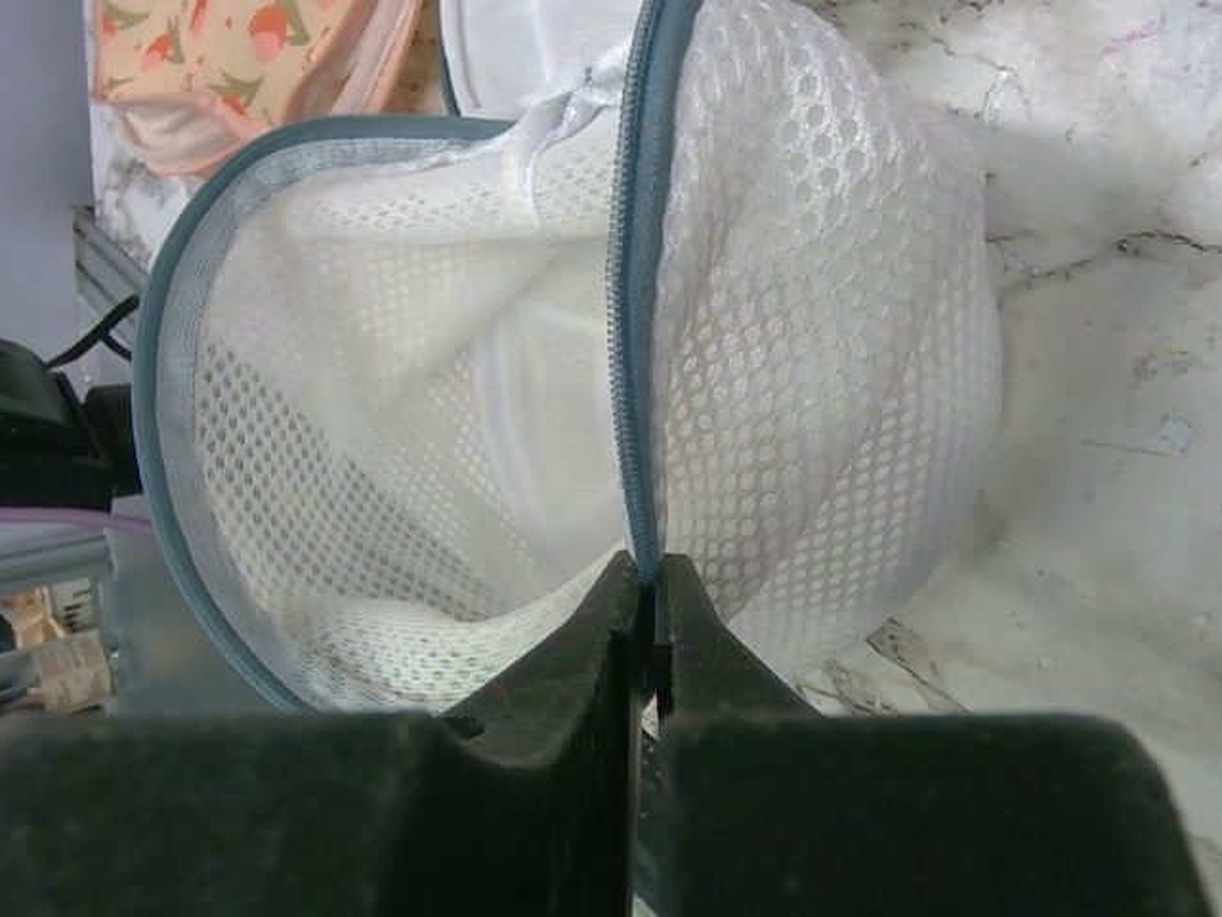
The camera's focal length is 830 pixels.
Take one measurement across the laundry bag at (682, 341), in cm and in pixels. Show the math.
True size ≈ 18.4 cm
Opposite edges: (136, 391), (994, 313)
Size in the image = sqrt((994 - 136)^2 + (391 - 313)^2) = 862 px
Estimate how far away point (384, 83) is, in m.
0.280
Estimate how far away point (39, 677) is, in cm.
74.9
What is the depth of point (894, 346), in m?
0.148
